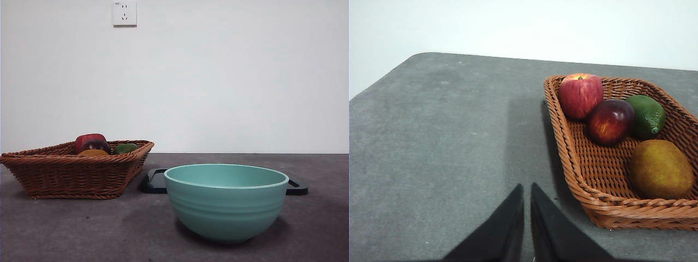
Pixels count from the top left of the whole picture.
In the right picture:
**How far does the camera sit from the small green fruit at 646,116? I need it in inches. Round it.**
14 inches

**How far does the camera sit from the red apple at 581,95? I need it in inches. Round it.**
14 inches

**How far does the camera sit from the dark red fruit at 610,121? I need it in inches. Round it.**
13 inches

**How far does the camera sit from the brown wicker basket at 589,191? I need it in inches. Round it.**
8 inches

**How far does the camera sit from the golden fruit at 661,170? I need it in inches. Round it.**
10 inches

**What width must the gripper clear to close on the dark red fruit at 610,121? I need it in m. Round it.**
0.07 metres

